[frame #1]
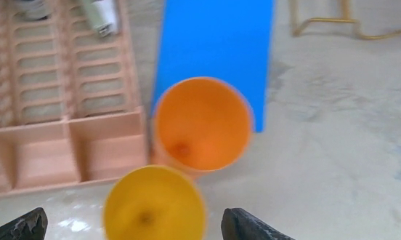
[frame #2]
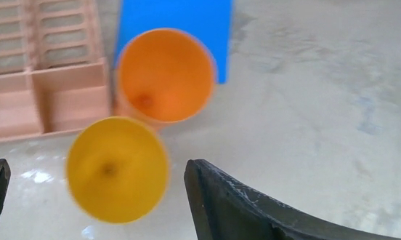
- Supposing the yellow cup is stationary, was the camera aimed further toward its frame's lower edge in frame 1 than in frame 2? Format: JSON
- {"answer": "no"}
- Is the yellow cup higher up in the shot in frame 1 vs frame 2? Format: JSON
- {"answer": "no"}
